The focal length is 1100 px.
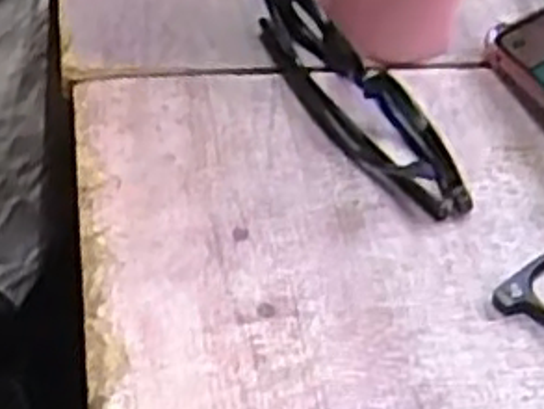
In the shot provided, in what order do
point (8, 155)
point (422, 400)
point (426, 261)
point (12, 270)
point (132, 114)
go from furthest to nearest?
point (12, 270) → point (8, 155) → point (132, 114) → point (426, 261) → point (422, 400)

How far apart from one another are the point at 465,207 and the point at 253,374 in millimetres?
116

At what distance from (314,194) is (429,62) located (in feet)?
0.364

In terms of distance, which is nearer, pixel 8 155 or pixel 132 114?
pixel 132 114

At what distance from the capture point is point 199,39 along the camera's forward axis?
19.29 inches

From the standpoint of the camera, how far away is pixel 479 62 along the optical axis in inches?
19.92

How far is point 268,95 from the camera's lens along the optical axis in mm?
477

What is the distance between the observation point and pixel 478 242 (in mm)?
422

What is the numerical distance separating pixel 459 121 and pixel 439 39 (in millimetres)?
47

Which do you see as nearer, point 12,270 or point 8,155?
point 8,155

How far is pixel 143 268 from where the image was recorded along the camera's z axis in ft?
1.306

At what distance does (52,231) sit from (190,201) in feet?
1.327

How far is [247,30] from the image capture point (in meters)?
0.500

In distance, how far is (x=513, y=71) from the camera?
488mm

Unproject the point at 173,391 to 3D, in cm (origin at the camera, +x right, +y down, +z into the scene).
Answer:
(-3.2, 6.1, 36.2)

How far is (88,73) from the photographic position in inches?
18.67

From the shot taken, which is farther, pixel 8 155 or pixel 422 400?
pixel 8 155

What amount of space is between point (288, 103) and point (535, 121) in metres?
0.107

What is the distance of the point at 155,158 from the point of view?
0.443m

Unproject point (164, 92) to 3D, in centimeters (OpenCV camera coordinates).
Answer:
(-4.6, -4.8, 46.8)

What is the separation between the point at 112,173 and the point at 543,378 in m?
0.180

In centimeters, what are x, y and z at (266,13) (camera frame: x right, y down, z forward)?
(-0.3, -8.8, 50.4)

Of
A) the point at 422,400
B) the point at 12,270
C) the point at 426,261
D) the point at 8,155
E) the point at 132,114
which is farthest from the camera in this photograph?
the point at 12,270
